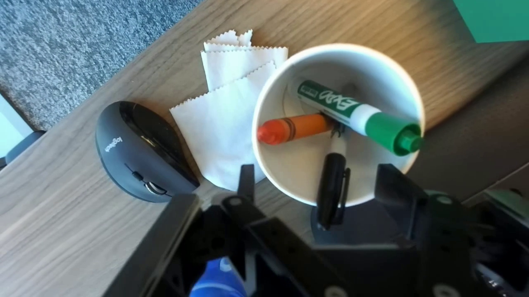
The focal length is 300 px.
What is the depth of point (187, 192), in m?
0.287
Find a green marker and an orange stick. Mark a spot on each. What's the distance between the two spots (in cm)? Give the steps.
Green marker: at (351, 114), depth ~ 17.2 cm
Orange stick: at (303, 126), depth ~ 18.7 cm
Gap across the image ~ 2.6 cm
Depth gap = 18.7 - 17.2 = 1.5 cm
Total distance = sqrt(gap across the image**2 + depth gap**2) = sqrt(2.6**2 + 1.5**2) = 3.0 cm
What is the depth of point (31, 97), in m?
1.083
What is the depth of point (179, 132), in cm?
28.7
